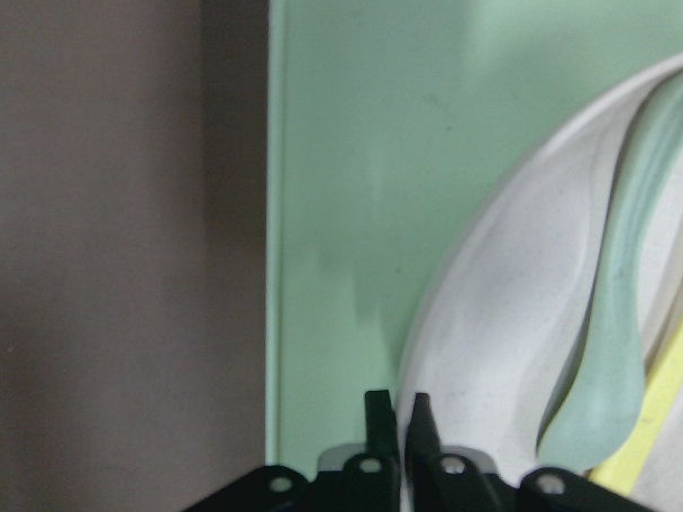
Query: Is the gap between the camera and point (351, 263) smaller than 11 inches?
Result: yes
Query: what depth is point (381, 323) at
I need it in inches. Tell me briefly.
Result: From the lens, point (381, 323) is about 8.4 inches away.
Query: Distance, point (554, 259) to point (643, 375)? I need it in inches. Tell me briefly.
Result: Going straight from point (554, 259) to point (643, 375) covers 2.5 inches.
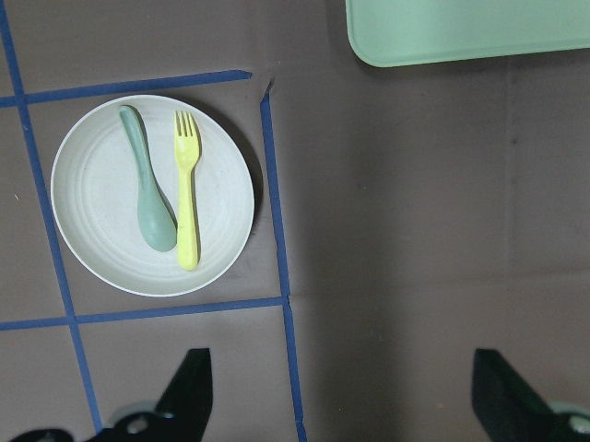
Query: Is the gap between the camera and point (57, 215) smaller than 30 inches?
Result: yes
Query: what depth is point (108, 313) at
I need it in inches. Tell me briefly.
Result: From the lens, point (108, 313) is about 18.5 inches away.
Query: Distance, point (445, 190) to point (108, 313)? I need it in inches. Tell me briefly.
Result: Going straight from point (445, 190) to point (108, 313) covers 15.1 inches.
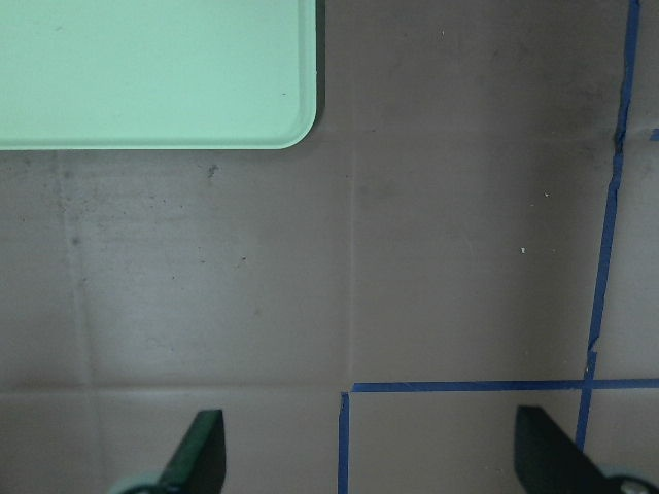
Query: Is the gap between the camera and point (16, 394) smaller than 30 inches?
Result: yes
Query: what depth is point (592, 244) at
I need it in inches. Tell me briefly.
Result: From the lens, point (592, 244) is about 16.7 inches away.
Query: Distance, point (171, 314) to point (344, 153)? I need it in inches. Tell me briefly.
Result: Going straight from point (171, 314) to point (344, 153) covers 8.3 inches.
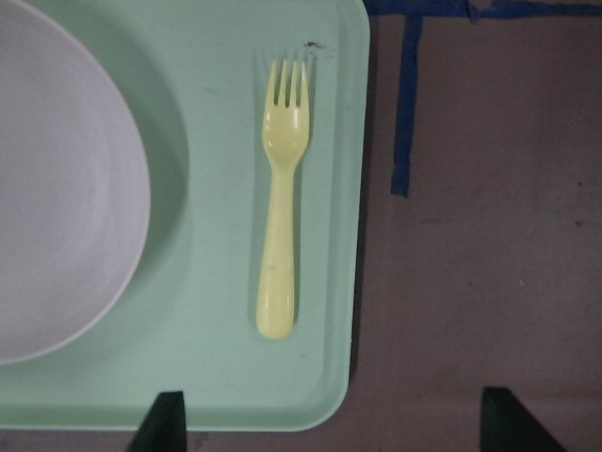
Query: Is the gap between the camera and point (570, 319) smaller than 8 inches?
Result: no
Query: what depth is point (589, 420) at
I need it in inches. Tell me briefly.
Result: From the lens, point (589, 420) is about 12.4 inches away.
Query: Distance, point (101, 43) to point (589, 420)? I need it in inches. Tell me briefly.
Result: Going straight from point (101, 43) to point (589, 420) covers 14.7 inches.
